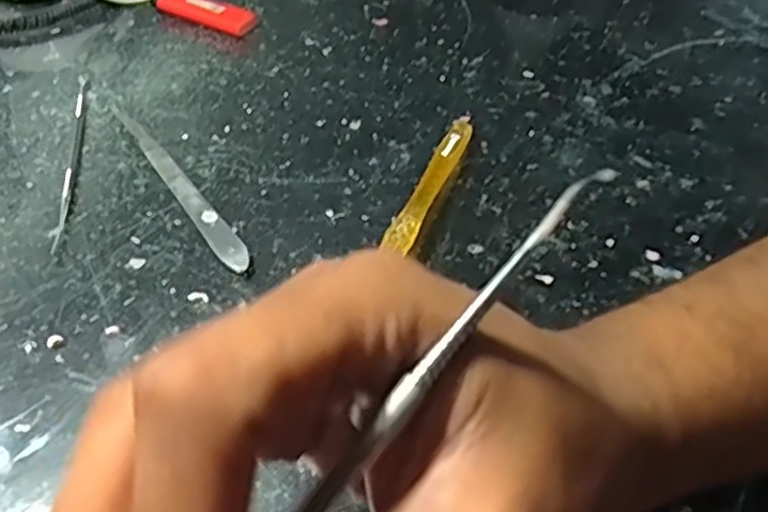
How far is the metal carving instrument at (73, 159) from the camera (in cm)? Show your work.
Endpoints: (87, 81), (57, 254)
Actual size ≈ 8.9 cm
Size in pixels = √((87 − 57)² + (254 − 81)²) = 176 px
Focal length ≈ 710 px
Depth = focal length × actual size ÷ size in pixels = 710 × 8.9 ÷ 176 = 35.9 cm
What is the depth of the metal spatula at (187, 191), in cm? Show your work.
Endpoints: (113, 105), (246, 273)
Actual size ≈ 10.3 cm
Size in pixels = √((246 − 113)² + (273 − 105)²) = 214 px
Depth = focal length × actual size ÷ size in pixels = 710 × 10.3 ÷ 214 = 34.2 cm
